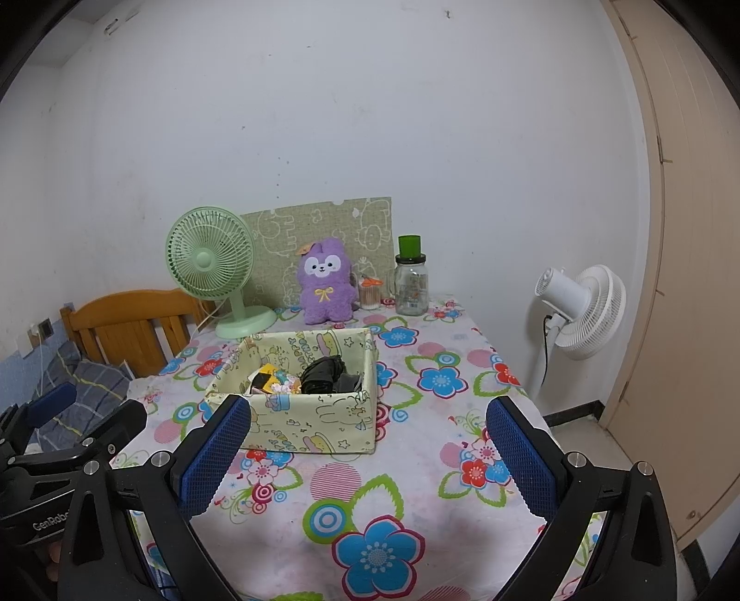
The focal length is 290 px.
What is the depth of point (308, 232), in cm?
73.0
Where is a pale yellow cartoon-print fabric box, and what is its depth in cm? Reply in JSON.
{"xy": [286, 422], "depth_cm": 29.0}
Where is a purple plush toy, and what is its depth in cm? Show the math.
Position in the image: (327, 295)
Endpoints: (301, 286), (349, 276)
Apparent span = sqrt((349 - 301)^2 + (286 - 276)^2) = 49 px
Actual span: about 11.9 cm
Depth = focal length * actual span / apparent span = 290 * 11.9 / 49 = 70.4 cm
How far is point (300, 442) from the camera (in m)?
0.303
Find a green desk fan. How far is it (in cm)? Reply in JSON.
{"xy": [209, 251], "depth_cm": 51.4}
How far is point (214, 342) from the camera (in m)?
0.626
